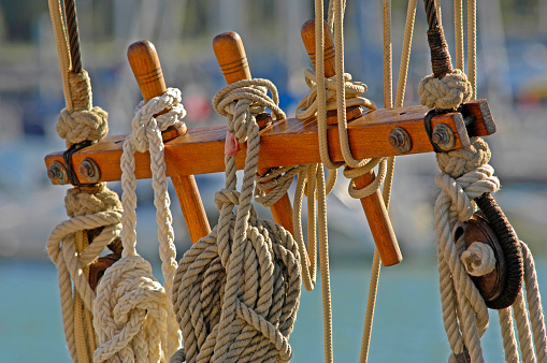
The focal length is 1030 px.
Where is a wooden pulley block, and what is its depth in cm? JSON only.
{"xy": [505, 262], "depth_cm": 130.5}
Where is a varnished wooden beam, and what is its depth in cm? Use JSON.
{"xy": [287, 142], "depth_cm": 144.9}
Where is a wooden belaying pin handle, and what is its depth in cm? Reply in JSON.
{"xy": [362, 180], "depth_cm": 151.5}
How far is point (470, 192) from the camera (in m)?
1.307
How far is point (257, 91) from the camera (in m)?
1.428
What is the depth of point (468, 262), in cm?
129.9
